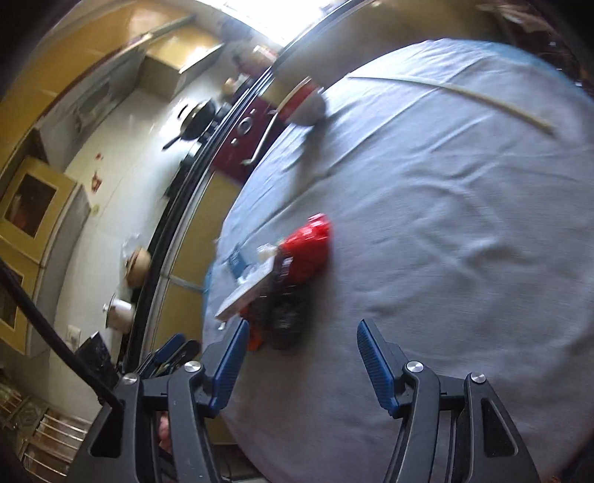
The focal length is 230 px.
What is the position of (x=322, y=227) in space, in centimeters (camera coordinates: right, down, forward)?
(2.5, -3.9, 26.1)

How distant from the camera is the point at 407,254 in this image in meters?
0.195

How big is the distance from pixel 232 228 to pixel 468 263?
0.571 m

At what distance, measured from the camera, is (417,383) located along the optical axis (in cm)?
6.4

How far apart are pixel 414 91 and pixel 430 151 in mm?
160

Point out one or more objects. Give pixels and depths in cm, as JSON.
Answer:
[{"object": "black bag", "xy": [287, 316], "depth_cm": 23.5}]

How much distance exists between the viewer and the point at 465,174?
0.549 feet

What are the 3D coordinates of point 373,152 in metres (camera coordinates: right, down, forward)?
(0.102, -0.154, 0.284)

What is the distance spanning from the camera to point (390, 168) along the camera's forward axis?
0.249 meters

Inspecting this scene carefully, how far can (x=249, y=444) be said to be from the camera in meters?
0.241

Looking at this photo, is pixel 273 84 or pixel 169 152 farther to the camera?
pixel 169 152

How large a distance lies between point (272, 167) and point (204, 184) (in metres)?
0.326

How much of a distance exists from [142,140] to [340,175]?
57.16 inches

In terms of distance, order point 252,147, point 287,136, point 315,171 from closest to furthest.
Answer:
point 315,171 → point 287,136 → point 252,147

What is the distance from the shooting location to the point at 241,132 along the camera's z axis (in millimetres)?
873

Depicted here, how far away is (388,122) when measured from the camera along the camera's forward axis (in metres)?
0.281

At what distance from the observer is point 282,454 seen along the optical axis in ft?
0.649

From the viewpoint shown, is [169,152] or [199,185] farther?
[169,152]
